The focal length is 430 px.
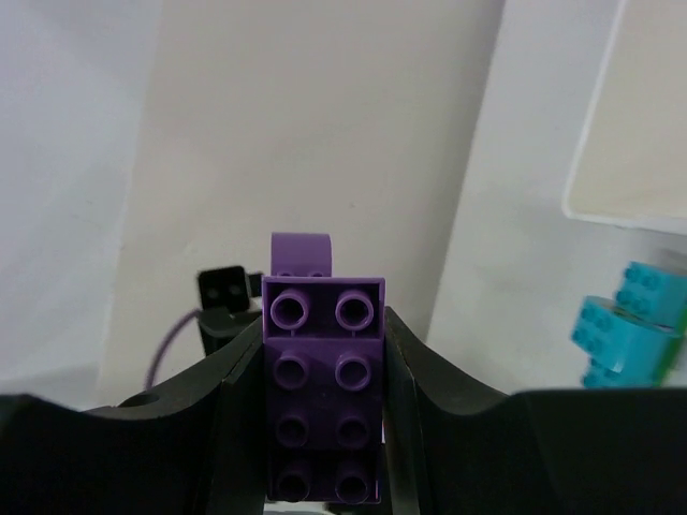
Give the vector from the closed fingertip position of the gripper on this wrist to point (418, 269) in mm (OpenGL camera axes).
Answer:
(140, 2, -642)

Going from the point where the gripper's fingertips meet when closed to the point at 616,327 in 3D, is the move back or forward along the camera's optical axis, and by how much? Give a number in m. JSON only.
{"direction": "forward", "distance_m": 0.104}

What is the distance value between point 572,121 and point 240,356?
0.442 metres

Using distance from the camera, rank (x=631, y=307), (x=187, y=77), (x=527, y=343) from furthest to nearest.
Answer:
1. (x=187, y=77)
2. (x=527, y=343)
3. (x=631, y=307)

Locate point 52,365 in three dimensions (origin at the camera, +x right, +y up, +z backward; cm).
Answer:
(-54.1, -19.3, -77.3)

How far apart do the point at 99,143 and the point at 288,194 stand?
0.334 metres

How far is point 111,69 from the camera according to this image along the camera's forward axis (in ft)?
2.303

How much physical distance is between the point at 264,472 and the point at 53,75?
0.829m

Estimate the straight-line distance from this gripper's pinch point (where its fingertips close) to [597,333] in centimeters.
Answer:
20.5

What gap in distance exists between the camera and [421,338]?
2.656ft

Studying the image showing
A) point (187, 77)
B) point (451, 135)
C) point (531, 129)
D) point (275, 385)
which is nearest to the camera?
point (275, 385)

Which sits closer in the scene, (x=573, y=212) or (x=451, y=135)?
(x=573, y=212)

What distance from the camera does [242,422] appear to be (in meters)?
0.087

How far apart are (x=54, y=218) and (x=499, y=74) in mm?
776

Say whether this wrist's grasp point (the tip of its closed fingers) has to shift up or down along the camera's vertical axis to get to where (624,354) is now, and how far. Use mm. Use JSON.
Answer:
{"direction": "down", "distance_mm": 37}

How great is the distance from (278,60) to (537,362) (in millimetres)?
608

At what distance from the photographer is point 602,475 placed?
0.029m

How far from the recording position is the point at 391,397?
10.1 centimetres

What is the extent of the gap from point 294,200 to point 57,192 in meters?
0.410

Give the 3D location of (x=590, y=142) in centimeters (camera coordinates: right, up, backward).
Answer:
(14.4, 6.9, -24.6)

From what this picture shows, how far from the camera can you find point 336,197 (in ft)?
2.476

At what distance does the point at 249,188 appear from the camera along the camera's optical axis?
0.736 metres

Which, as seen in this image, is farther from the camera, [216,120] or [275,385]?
[216,120]

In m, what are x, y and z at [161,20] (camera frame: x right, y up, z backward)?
(-0.299, 0.390, -0.682)

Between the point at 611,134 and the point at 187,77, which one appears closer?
the point at 611,134

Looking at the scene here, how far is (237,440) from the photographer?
84 mm

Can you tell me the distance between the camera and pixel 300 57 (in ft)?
2.339
